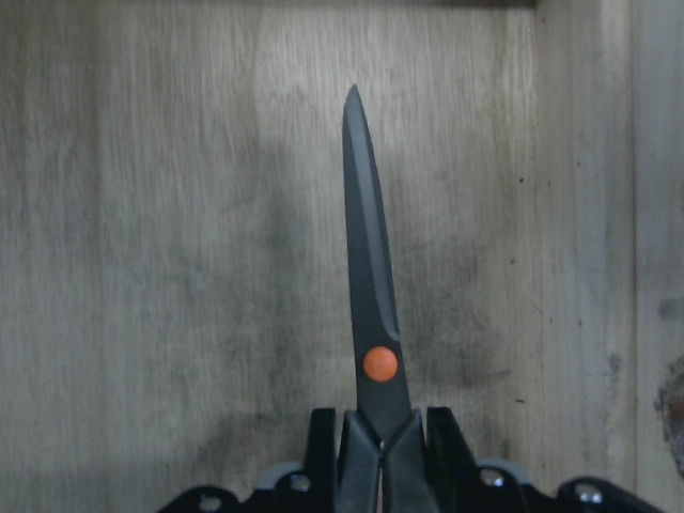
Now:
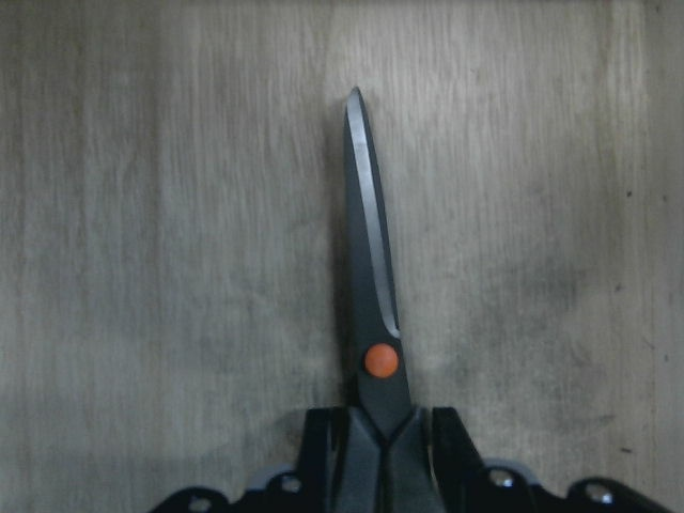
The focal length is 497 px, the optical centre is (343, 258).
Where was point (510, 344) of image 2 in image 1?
[421, 312]
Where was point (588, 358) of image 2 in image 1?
[487, 322]
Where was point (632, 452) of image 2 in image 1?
[525, 402]
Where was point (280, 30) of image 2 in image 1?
[212, 29]
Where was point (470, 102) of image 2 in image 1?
[385, 98]
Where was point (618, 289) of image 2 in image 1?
[512, 262]
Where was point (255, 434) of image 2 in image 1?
[194, 397]
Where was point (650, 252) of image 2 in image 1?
[538, 231]
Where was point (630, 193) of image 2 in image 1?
[522, 180]
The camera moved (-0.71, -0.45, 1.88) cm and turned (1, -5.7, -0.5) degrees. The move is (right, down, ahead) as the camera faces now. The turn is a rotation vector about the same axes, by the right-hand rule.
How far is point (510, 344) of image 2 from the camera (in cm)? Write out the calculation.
Same point in image 1: (421, 312)
Lens distortion: small
With the camera's turn undone = (421, 312) rotated by (-1, 5.7, 0.5) degrees = (472, 323)
Shift in x = 472 - 510 = -38 px
Pixels from centre = 472 - 343 = 129 px
Depth = (focal length · move right - pixels from centre · move ahead) / shift = (497 · (-0.71) - 129 · 1.88) / (-38) = (-352.87 - 242.52) / (-38) = -595.39 / (-38) = 15.7 cm
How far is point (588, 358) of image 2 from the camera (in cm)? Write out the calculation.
Same point in image 1: (487, 322)
Lens distortion: small
With the camera's turn undone = (487, 322) rotated by (-1, 5.7, 0.5) degrees = (542, 335)
Shift in x = 542 - 588 = -46 px
Pixels from centre = 542 - 343 = 199 px
Depth = (focal length · move right - pixels from centre · move ahead) / shift = (497 · (-0.71) - 199 · 1.88) / (-46) = (-352.87 - 374.12) / (-46) = -726.99 / (-46) = 15.8 cm
